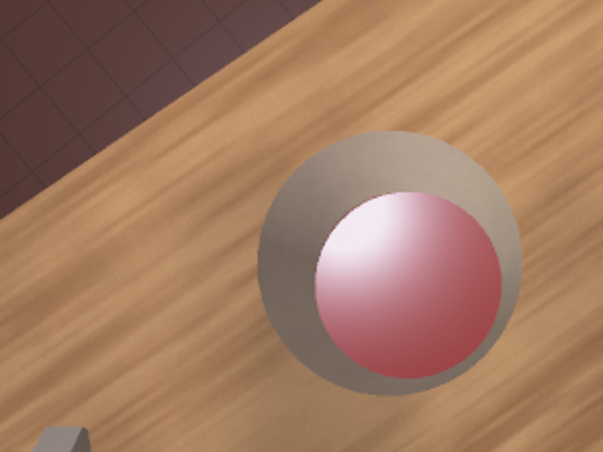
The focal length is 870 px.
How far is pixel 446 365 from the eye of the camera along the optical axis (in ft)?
0.456

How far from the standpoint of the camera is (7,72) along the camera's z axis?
0.285 meters

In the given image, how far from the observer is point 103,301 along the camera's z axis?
286 mm

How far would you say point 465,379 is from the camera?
28.3 centimetres

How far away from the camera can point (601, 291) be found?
28.0 cm

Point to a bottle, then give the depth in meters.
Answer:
(389, 262), 0.139 meters

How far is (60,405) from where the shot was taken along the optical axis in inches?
11.33

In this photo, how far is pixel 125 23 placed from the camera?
0.283 m

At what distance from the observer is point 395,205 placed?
13.9 centimetres
